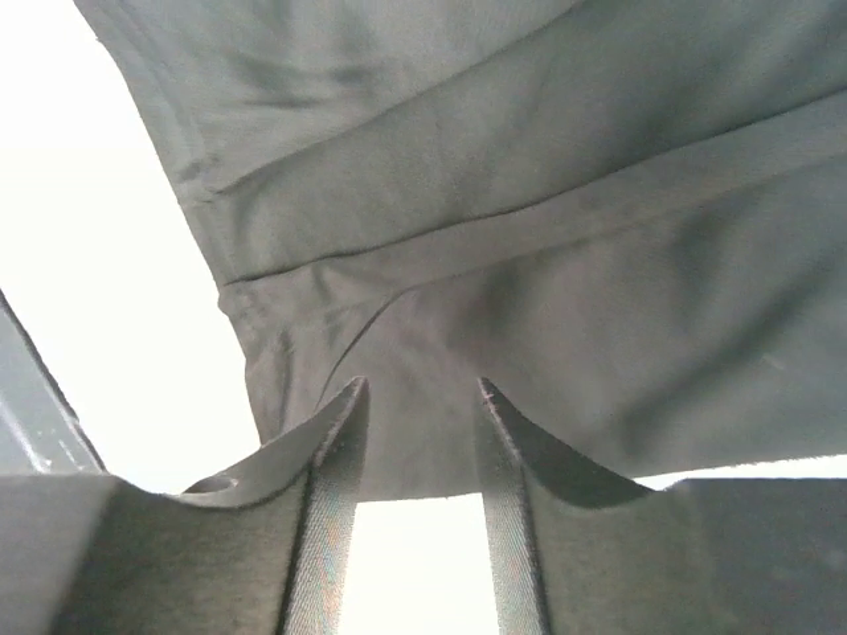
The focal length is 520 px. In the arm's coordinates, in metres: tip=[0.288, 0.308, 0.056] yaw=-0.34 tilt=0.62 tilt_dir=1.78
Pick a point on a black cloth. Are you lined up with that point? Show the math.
Black cloth: at (575, 204)
Going straight down, the gripper lands at: (459, 341)
Offset right in the picture ≈ 0.035 m
Offset up in the picture ≈ 0.050 m
Picture right, in the arm's axes = (cos(yaw), sin(yaw)) = (cos(-0.34), sin(-0.34)) = (0.943, -0.333)
Picture up, in the arm's axes = (-sin(yaw), cos(yaw)) = (0.333, 0.943)
Move = offset right * picture right + offset up * picture up = 0.035 * (0.943, -0.333) + 0.050 * (0.333, 0.943) = (0.050, 0.035) m
Target = tip + move = (0.288, 0.308) + (0.050, 0.035) = (0.338, 0.343) m
Distance to move = sqrt(0.050^2 + 0.035^2) = 0.061 m
Lined up (within 0.02 m)? 0.061 >= 0.02, so no
